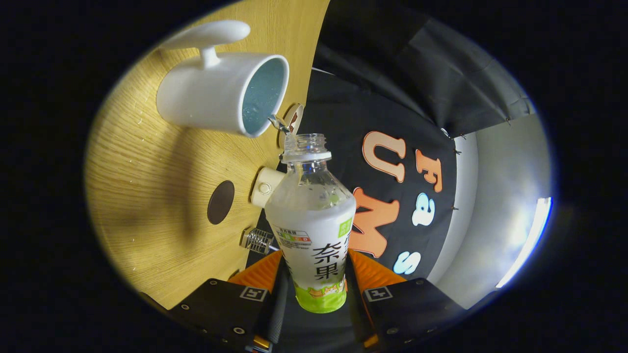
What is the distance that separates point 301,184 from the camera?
9.2cm

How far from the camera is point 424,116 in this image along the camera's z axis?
0.961 meters

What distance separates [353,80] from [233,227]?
1.097 m

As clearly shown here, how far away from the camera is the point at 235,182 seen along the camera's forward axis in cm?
34.7

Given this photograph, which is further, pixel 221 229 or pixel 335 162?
pixel 335 162

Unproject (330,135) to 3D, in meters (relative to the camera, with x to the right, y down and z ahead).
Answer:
(0.063, -0.275, 0.785)

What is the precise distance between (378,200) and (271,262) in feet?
2.410

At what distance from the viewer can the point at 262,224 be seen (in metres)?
0.643

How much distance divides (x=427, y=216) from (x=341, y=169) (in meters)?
0.687

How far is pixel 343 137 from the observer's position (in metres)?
0.798

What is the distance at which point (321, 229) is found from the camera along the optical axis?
8.3 cm

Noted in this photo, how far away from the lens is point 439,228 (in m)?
0.877

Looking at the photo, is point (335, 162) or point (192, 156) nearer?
point (192, 156)

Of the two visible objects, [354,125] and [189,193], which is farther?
[354,125]

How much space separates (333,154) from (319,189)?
700 millimetres

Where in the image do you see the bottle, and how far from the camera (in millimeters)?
(314, 220), 81 millimeters

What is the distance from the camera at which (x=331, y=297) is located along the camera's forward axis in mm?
113

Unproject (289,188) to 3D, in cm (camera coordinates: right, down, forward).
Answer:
(-1.6, 0.4, 9.2)
